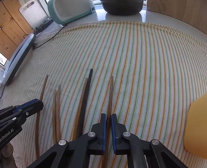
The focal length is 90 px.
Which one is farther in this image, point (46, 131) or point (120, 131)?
point (46, 131)

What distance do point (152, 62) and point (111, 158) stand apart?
174 millimetres

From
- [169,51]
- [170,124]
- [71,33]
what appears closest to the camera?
[170,124]

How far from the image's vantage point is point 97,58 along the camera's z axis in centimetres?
17.8

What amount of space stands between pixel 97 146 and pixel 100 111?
0.223ft

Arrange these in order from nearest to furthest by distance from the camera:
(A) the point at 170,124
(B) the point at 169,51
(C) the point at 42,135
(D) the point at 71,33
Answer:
(A) the point at 170,124 → (C) the point at 42,135 → (B) the point at 169,51 → (D) the point at 71,33

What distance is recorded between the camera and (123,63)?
16.1 cm

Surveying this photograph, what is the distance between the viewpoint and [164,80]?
0.438 ft

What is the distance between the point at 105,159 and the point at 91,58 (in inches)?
6.99

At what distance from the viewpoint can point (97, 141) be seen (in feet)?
0.231

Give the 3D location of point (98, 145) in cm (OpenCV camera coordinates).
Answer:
(-0.4, 5.1, 6.6)

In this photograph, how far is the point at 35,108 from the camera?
127 millimetres

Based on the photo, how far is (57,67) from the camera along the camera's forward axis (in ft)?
0.623

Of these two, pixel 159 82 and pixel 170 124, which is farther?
pixel 159 82

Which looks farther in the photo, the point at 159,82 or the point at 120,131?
the point at 159,82

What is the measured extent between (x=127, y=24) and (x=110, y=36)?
7.2cm

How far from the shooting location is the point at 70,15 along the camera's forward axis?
0.273 meters

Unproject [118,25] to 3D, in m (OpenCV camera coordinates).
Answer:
(0.039, -0.162, 0.219)

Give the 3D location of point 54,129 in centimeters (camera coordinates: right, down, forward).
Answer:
(-8.4, 7.5, 13.2)

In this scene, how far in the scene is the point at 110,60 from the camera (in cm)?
16.9

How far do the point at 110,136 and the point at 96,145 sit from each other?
57 millimetres

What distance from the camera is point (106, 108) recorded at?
0.438 ft

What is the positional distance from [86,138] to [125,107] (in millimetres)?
77
